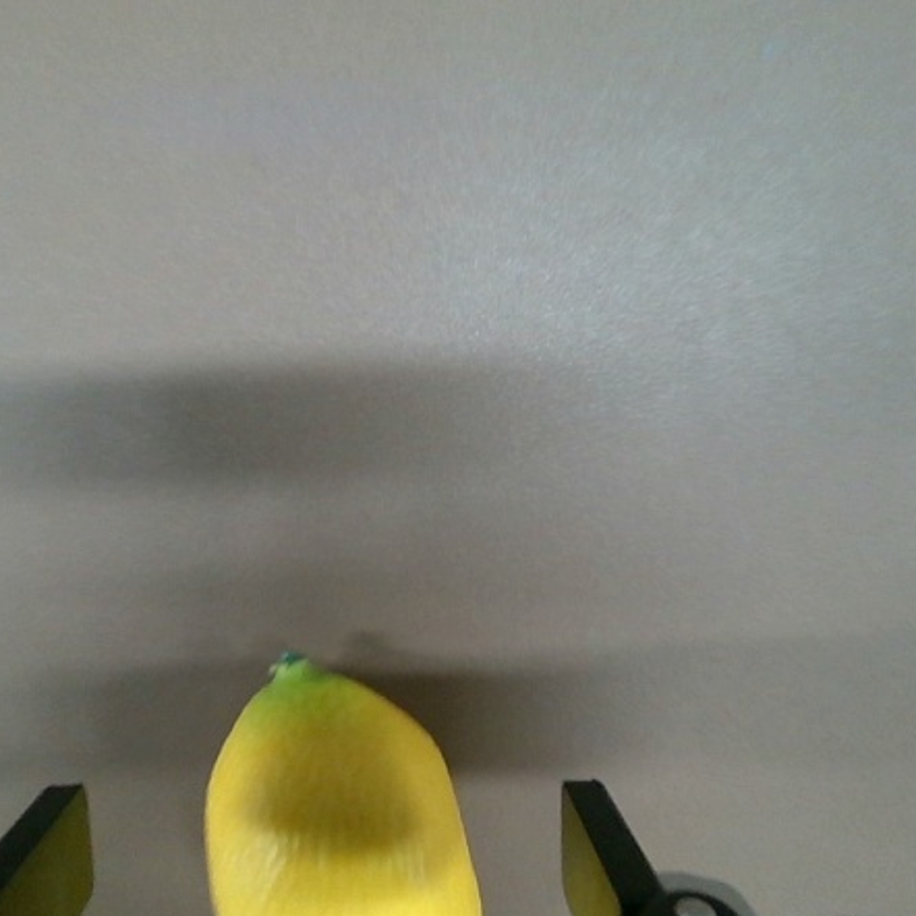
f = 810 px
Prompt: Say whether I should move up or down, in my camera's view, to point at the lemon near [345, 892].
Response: Down

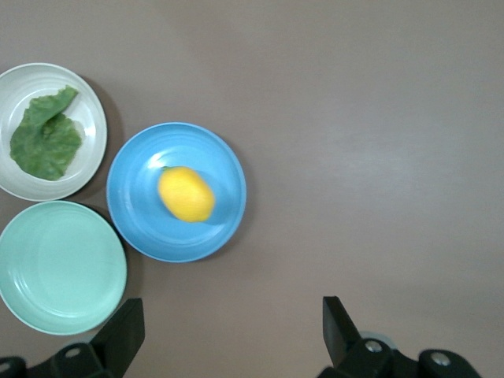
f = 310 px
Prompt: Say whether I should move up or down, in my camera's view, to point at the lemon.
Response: Up

